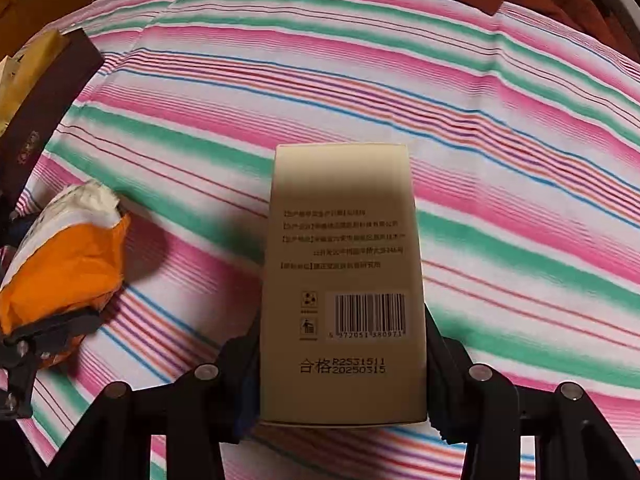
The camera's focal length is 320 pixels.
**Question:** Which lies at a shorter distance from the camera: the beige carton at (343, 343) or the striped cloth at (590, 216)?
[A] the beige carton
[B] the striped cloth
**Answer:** A

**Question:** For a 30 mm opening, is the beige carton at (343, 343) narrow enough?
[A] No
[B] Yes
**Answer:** A

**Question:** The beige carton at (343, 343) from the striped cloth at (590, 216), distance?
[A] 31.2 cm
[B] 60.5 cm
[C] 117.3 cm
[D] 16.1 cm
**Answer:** D

